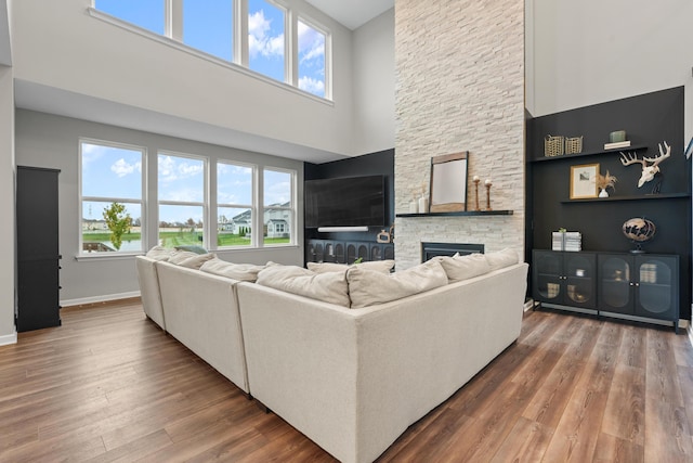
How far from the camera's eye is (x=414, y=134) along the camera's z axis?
5.43 meters

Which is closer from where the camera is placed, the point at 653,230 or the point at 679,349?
the point at 679,349

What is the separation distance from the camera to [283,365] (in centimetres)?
171

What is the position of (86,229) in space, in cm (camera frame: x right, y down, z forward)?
(-386, -3, 487)

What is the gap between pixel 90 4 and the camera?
3.90 meters

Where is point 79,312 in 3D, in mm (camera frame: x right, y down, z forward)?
(-3429, 1043, 4223)

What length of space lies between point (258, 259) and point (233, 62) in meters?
3.69

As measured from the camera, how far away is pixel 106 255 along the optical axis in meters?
4.92

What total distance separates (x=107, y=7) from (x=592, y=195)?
649 centimetres

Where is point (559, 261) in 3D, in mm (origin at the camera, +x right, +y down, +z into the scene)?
(2666, 380, 4117)

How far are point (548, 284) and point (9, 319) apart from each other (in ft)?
19.2

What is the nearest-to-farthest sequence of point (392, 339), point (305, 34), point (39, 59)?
point (392, 339), point (39, 59), point (305, 34)

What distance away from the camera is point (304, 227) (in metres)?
7.77

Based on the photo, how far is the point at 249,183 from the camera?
6887 mm

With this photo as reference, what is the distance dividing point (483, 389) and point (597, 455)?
0.70 m

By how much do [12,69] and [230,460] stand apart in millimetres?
4125

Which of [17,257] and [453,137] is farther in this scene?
[453,137]

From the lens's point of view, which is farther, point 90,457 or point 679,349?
point 679,349

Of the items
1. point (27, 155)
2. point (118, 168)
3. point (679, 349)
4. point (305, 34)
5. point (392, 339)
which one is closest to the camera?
point (392, 339)

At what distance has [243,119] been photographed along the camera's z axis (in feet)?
17.2

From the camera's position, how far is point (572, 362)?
2.63 meters

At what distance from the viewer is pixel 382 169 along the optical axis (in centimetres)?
657

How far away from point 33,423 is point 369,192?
5545 millimetres
